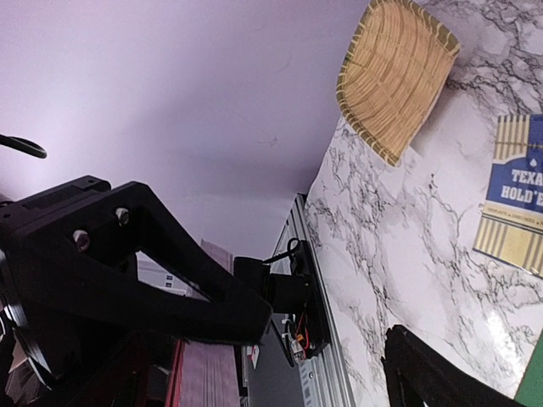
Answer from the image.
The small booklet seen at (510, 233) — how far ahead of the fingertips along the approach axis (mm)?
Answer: 43 millimeters.
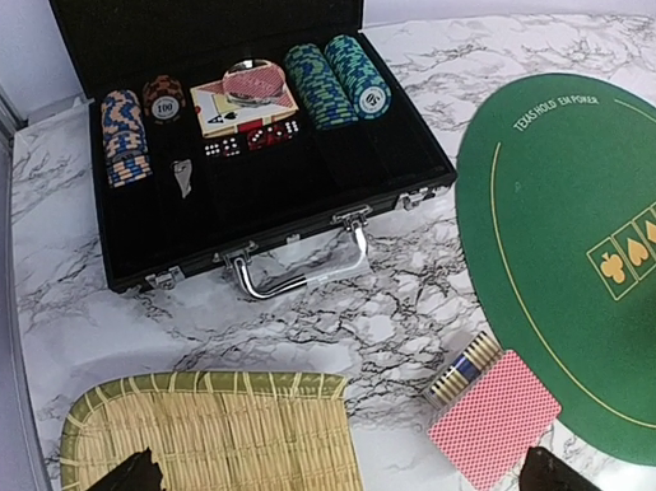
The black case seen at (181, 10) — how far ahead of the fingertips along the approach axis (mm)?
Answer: 327 millimeters.
